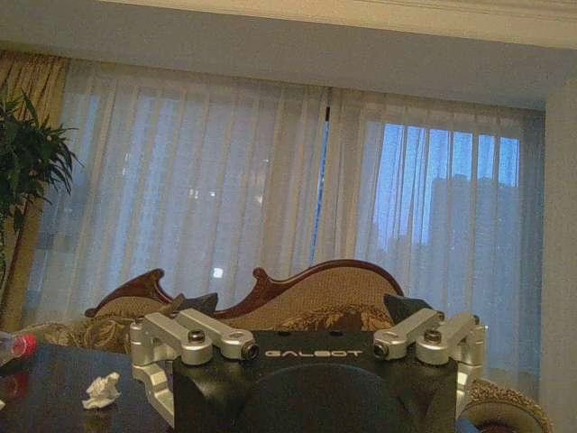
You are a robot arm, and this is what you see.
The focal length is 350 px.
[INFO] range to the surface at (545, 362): 189.3 cm
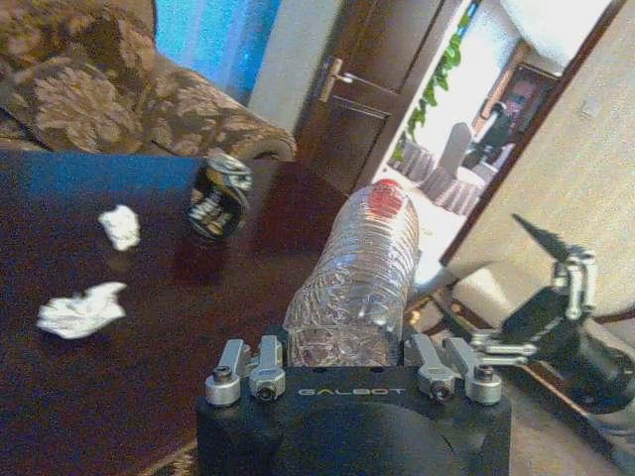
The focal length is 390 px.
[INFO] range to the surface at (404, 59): 238.5 cm
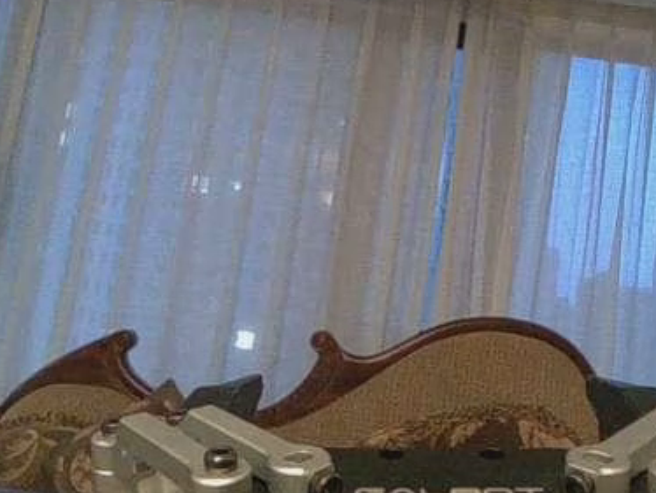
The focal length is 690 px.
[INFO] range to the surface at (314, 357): 256.0 cm
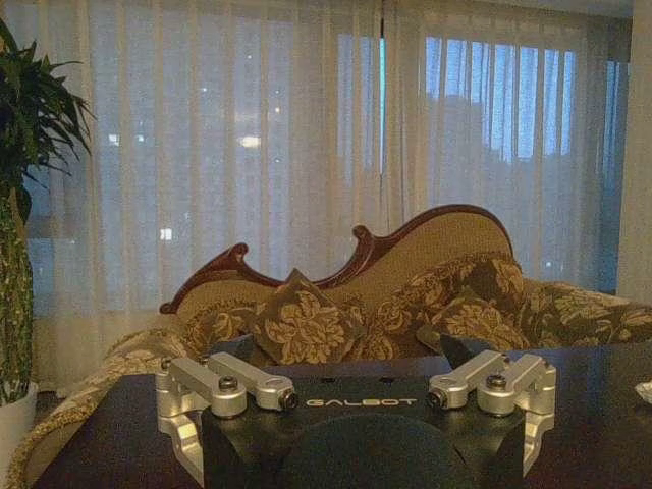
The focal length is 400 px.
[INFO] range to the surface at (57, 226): 220.3 cm
